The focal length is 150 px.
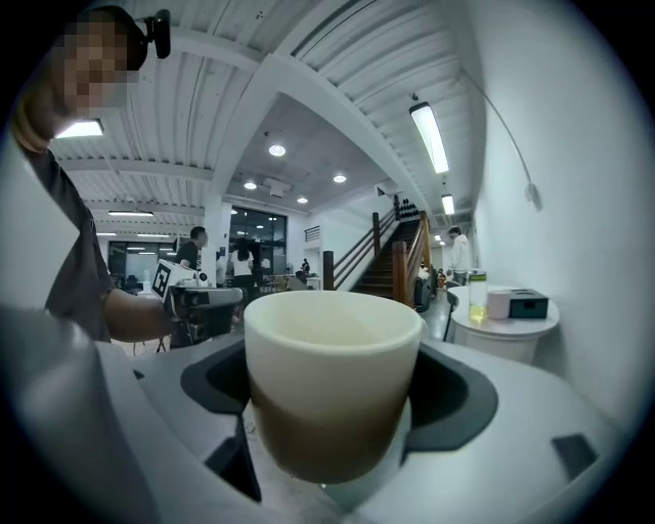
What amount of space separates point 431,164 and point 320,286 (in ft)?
9.703

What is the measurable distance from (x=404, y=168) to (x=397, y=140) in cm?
55.0

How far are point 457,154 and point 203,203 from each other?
17.377 feet

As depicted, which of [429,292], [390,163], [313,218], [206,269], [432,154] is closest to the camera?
[432,154]

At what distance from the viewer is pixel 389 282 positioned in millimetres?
3090

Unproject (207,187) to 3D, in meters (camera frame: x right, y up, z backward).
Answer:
(-2.508, 1.510, -2.478)

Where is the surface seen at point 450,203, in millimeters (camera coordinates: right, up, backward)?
(2457, 1202, -2579)

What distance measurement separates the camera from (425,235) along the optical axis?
134.12 inches

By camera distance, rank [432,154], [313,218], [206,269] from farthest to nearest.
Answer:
[313,218] > [206,269] > [432,154]

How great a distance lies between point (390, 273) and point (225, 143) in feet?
12.053

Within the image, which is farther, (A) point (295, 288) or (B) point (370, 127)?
(A) point (295, 288)

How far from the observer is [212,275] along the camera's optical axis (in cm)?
235.0

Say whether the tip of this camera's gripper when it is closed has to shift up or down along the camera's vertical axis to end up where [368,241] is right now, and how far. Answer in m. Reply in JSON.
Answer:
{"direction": "up", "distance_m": 0.607}

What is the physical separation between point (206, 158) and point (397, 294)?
337.9 cm

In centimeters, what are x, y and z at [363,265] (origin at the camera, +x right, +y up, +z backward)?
(84.3, -9.4, -384.8)

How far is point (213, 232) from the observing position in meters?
2.411

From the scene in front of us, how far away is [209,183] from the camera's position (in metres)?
2.121

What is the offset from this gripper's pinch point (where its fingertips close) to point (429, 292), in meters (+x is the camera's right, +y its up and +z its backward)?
(2.160, -0.608, -2.899)

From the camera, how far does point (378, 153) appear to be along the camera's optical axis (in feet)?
5.469

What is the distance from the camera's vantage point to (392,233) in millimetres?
5178

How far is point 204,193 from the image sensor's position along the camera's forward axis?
2677mm

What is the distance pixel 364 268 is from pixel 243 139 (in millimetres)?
3462

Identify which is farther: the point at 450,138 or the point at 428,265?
the point at 428,265

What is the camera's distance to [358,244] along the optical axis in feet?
11.942

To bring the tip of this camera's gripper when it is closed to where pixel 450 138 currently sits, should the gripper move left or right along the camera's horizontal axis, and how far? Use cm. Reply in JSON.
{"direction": "right", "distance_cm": 157.8}

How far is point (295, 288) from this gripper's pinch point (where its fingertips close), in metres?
2.944

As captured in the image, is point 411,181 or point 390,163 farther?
point 411,181
